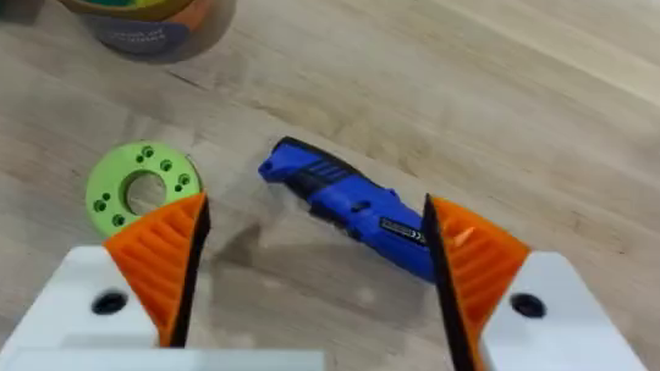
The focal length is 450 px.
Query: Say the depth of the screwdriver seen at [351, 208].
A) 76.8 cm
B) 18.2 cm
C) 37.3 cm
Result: C
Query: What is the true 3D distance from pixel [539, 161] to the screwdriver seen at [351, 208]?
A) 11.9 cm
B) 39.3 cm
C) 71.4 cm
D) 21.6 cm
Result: D
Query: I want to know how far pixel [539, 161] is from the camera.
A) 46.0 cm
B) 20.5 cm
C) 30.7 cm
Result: A
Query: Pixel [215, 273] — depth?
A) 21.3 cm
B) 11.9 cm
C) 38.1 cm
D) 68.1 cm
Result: C
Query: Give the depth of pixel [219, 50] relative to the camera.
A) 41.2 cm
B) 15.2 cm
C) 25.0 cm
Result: A
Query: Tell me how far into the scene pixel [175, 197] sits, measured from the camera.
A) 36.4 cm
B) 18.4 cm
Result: A
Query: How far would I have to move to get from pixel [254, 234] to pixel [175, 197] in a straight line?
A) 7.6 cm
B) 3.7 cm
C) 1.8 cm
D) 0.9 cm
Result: A
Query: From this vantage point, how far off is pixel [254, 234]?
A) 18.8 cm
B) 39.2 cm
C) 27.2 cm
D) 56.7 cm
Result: B
